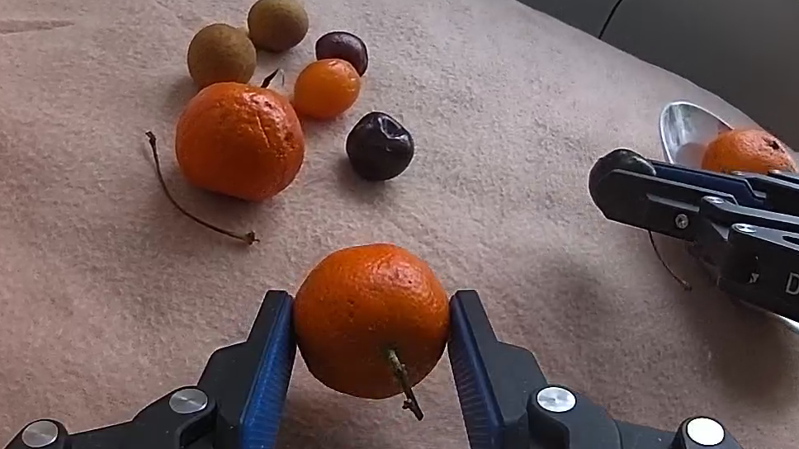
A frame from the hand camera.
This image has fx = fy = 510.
the large orange at pixel column 238, row 134 aperture needed ... 4.0 centimeters
measured depth of the large orange at pixel column 238, row 134 ... 14.1 centimeters
